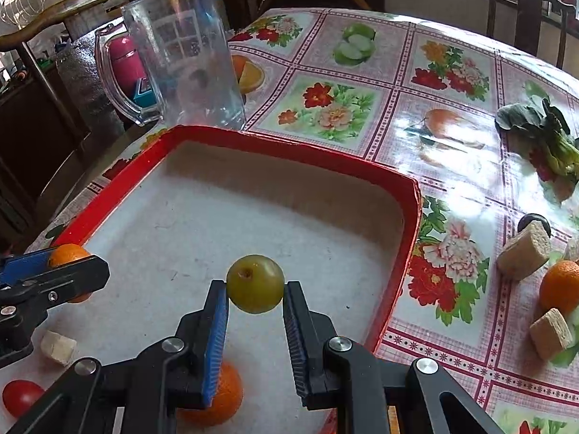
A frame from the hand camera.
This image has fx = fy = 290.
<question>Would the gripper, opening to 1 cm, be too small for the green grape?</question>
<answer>Yes.</answer>
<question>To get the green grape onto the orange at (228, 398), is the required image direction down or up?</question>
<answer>down</answer>
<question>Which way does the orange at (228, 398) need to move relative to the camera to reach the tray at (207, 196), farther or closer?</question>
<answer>farther</answer>
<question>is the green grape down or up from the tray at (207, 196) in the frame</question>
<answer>down</answer>
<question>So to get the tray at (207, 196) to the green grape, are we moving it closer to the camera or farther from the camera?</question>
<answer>closer</answer>
